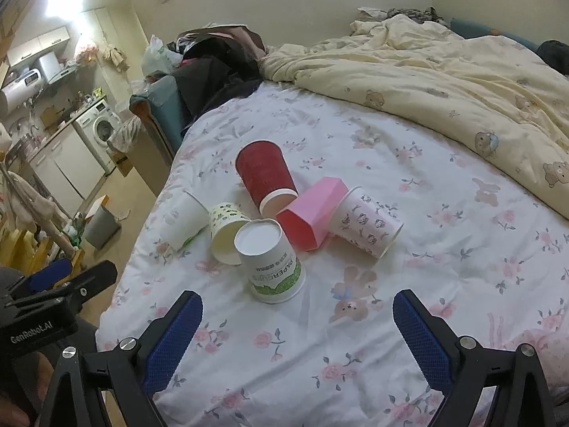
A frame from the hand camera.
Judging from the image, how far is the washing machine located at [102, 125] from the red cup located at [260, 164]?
117 in
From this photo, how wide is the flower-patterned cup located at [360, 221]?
3 in
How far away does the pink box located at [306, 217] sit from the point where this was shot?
11 in
